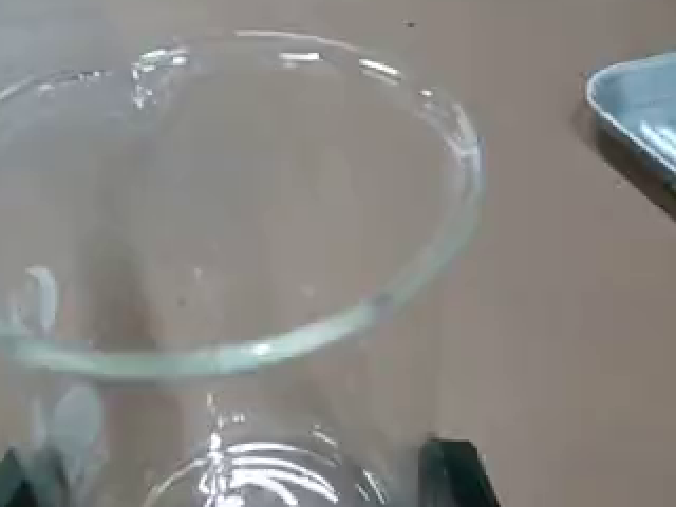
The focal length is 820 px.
Input: Distance from camera to the point at (579, 243) minus distance to the point at (374, 444): what is it? (Unit: mm) Reply in plain English.
Output: The offset in depth of the point at (579, 243) relative to the point at (374, 444) is 61 millimeters.
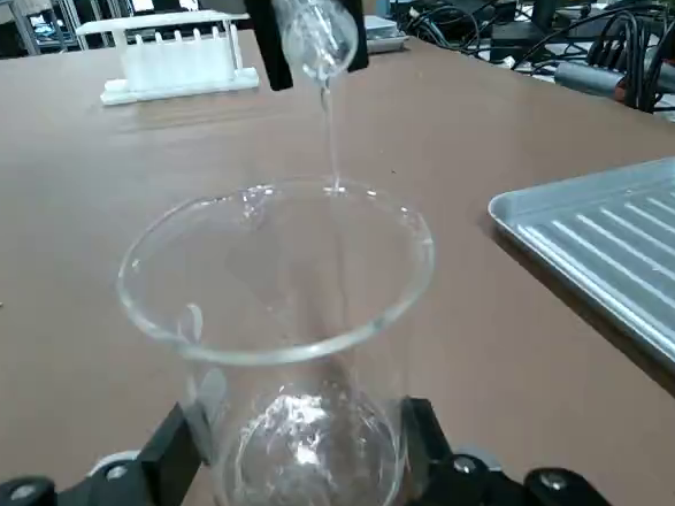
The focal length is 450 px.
Input: Distance from camera to the point at (436, 0) minus distance to the point at (518, 461): what is it? (Unit: mm) Reply in plain English.
Output: The offset in depth of the point at (436, 0) relative to the point at (518, 461) is 785 millimeters.
